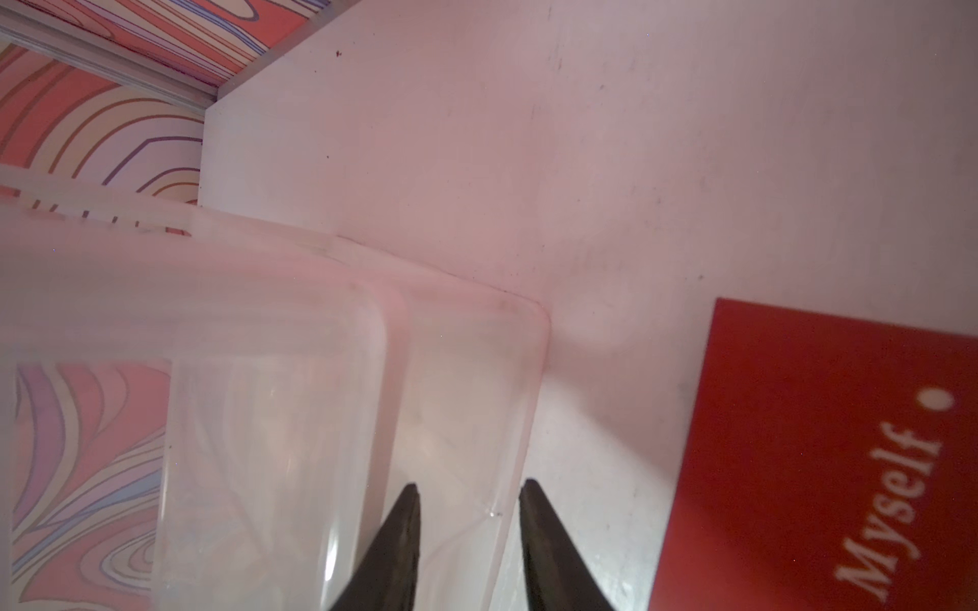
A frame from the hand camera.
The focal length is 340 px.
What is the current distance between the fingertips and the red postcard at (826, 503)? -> Estimated at 8.4 cm.
